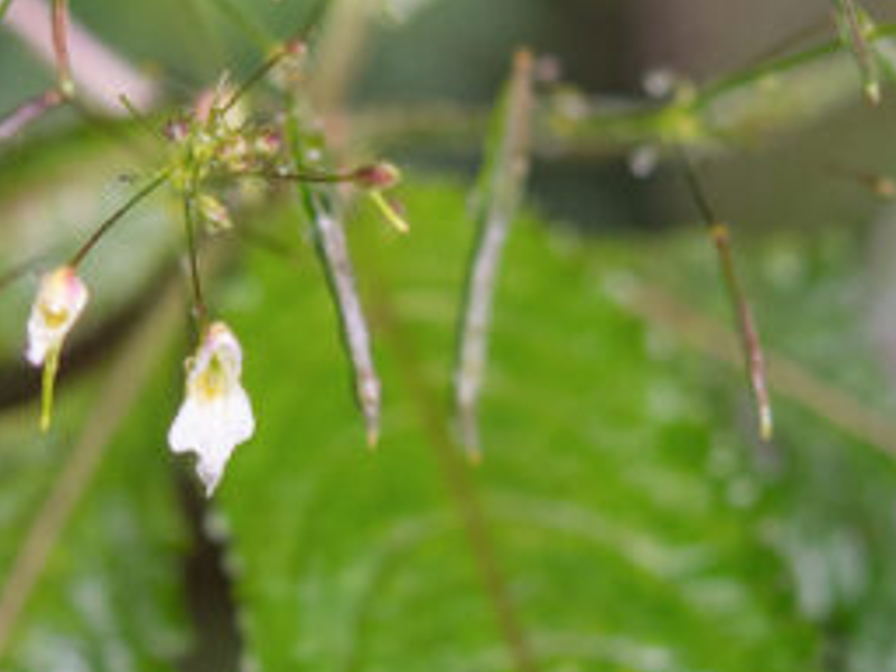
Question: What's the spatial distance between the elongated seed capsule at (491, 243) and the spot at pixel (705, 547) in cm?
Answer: Approximately 2.3 cm.

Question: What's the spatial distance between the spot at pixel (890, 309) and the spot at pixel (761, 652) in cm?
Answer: Approximately 2.8 cm.

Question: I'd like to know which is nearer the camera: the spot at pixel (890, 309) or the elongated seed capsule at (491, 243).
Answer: The elongated seed capsule at (491, 243).

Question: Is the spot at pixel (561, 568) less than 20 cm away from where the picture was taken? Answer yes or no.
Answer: Yes.

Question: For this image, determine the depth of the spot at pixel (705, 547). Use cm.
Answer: Approximately 16.2 cm.

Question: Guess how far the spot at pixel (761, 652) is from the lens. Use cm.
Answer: Approximately 15.9 cm.

